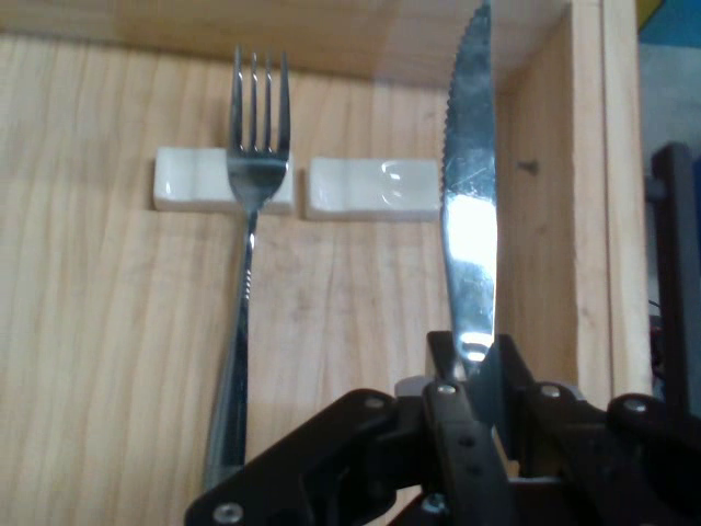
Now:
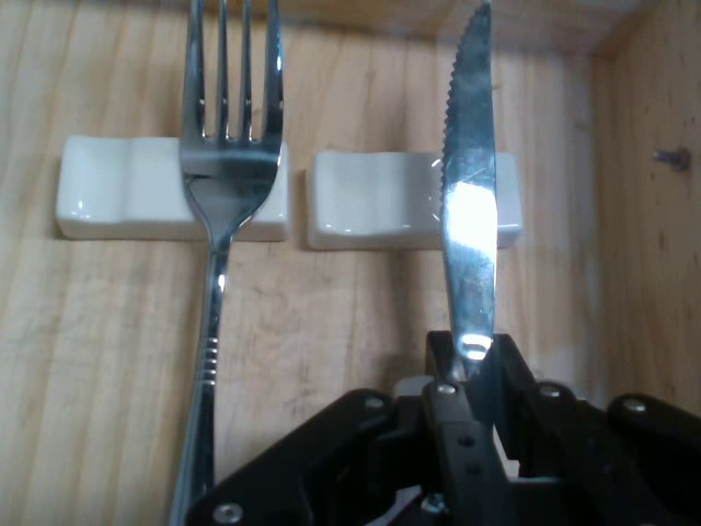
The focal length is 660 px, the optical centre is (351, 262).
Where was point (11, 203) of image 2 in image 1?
[122, 188]
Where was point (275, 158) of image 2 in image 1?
[284, 163]
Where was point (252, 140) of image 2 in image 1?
[271, 151]
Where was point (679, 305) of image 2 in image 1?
[528, 256]
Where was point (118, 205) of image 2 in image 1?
[190, 190]
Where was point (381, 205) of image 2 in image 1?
[351, 192]
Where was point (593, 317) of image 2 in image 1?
hidden
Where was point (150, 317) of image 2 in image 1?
[208, 259]
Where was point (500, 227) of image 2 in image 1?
[425, 207]
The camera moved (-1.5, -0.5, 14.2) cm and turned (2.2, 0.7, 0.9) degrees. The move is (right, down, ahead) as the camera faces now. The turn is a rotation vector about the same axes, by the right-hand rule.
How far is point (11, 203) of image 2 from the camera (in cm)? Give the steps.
Match in image 1: (122, 188)
Lens distortion: small
Corrected for the turn = (122, 188) rotated by (-2.2, -0.7, -0.9) degrees = (113, 217)
Disparity in x = 113 − 11 = 102 px
Pixels from centre = 113 − 351 = -238 px
Depth = (focal length × move right − pixels from centre × move ahead) / disparity = (660 × (-1.5) − (-238) × 14.2) / 102 = (-990 − (-3379.6)) / 102 = 2389.6 / 102 = 23.4 cm
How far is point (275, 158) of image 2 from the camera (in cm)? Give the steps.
Match in image 1: (284, 163)
Lens distortion: small
Corrected for the turn = (284, 163) rotated by (-2.2, -0.7, -0.9) degrees = (275, 190)
Disparity in y = 190 − 158 = 32 px
Pixels from centre = 190 − 262 = -72 px
Depth = (focal length × move down − pixels from centre × move ahead) / disparity = (660 × (-0.5) − (-72) × 14.2) / 32 = (-330 − (-1022.4)) / 32 = 692.4 / 32 = 21.6 cm
